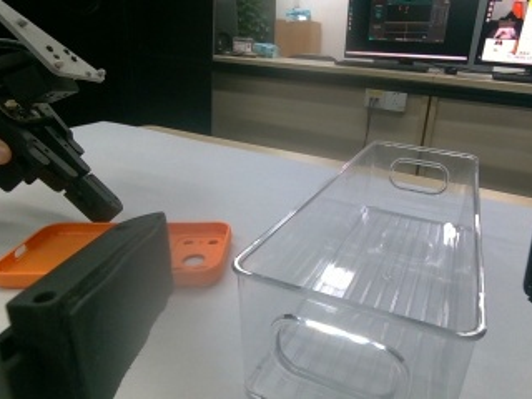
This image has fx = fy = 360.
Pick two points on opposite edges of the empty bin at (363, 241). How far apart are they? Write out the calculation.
Actual size ≈ 10.2 cm
Edges: (235, 270), (482, 270)
Apparent size = 482 - 235 = 247 px
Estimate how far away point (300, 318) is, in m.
0.14
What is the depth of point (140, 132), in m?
0.62
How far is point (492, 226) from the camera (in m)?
0.37
